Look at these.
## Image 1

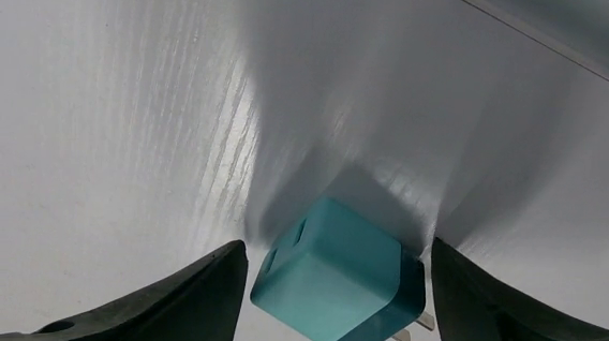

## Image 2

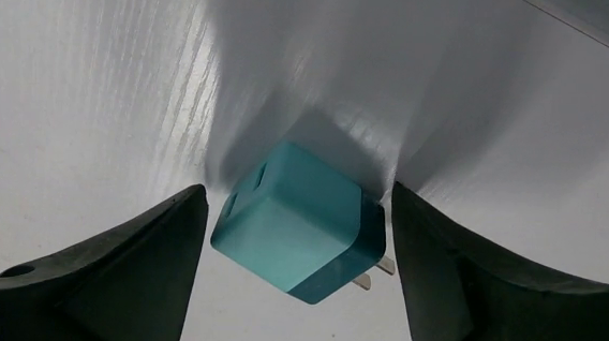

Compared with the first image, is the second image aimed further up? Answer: no
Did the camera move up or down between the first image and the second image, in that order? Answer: down
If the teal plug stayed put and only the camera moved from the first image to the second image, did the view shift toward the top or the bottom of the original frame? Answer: the bottom
